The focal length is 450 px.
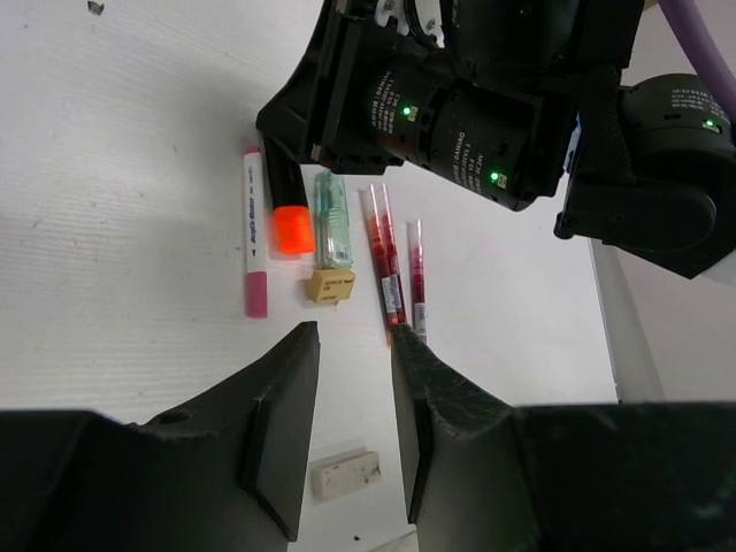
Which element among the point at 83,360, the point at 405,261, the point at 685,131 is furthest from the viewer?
the point at 405,261

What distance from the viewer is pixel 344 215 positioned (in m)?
0.357

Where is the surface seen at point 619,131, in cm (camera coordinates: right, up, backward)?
(10.0, 6.1, -17.9)

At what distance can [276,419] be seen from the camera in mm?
88

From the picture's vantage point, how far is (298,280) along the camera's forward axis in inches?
12.93

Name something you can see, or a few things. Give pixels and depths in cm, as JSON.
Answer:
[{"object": "pink-ended white marker", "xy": [253, 247], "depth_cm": 30.1}, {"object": "beige eraser", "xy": [345, 475], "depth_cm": 31.2}, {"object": "yellowish eraser", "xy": [330, 285], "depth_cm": 32.6}]

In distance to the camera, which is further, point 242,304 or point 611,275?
point 611,275

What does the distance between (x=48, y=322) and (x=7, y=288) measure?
23 mm

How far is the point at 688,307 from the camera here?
71.6cm

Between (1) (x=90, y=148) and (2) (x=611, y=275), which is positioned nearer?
(1) (x=90, y=148)

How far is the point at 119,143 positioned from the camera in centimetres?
26.0

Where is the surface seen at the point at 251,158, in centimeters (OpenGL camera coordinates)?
(-8.4, 8.7, -31.4)

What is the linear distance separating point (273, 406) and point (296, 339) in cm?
4.1

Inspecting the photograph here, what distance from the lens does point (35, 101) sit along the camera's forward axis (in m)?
0.235

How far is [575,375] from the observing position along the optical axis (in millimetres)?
615

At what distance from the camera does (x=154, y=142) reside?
0.275 m

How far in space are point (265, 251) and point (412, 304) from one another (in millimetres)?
158
